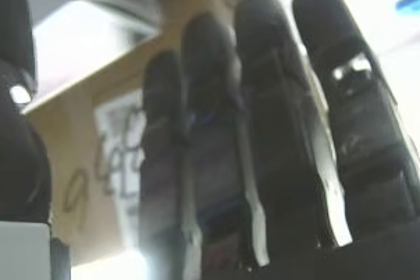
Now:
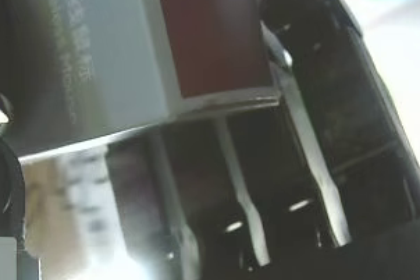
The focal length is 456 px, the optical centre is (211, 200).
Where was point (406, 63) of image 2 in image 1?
out of view
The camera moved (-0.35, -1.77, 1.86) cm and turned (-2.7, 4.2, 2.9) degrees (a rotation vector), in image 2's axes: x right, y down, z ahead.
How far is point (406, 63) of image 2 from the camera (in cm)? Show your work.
Same point in image 1: out of view, so can't triangulate
Estimated depth ≈ 44.6 cm
